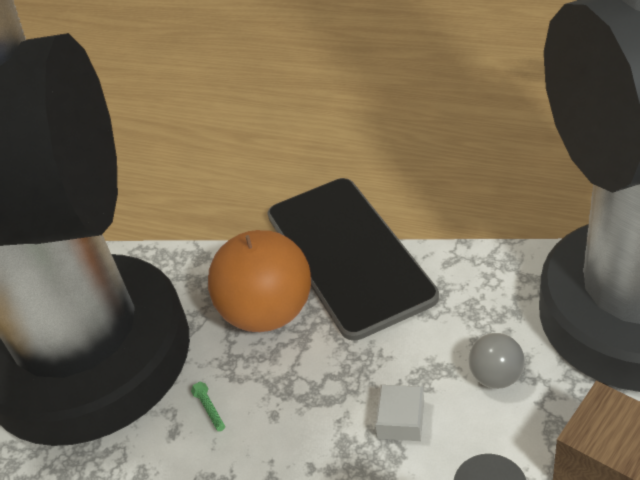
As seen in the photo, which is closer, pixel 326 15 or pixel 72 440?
pixel 72 440

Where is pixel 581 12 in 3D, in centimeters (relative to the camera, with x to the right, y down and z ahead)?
(12.2, -10.6, 39.9)

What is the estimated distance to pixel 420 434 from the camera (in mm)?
506

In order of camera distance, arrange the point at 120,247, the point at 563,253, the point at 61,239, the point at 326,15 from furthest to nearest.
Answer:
the point at 326,15
the point at 120,247
the point at 563,253
the point at 61,239

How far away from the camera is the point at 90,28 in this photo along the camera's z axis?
36.92 inches

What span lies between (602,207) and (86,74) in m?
0.297

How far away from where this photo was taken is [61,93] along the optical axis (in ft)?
1.417

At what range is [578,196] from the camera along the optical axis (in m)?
0.645

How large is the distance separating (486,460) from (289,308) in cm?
22.6

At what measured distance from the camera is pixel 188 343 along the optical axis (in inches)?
22.93

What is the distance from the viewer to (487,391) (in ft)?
1.736

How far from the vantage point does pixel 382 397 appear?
0.516m

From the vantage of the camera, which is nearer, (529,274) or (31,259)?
(31,259)

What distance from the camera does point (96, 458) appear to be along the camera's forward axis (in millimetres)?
534

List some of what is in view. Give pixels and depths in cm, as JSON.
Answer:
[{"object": "bolt", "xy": [208, 405], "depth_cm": 54.2}, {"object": "block", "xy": [400, 412], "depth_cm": 50.6}]

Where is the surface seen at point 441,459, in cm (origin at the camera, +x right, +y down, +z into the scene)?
(7.1, 12.9, 50.0)

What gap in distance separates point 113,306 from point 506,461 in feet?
0.919

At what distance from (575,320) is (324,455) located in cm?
17.2
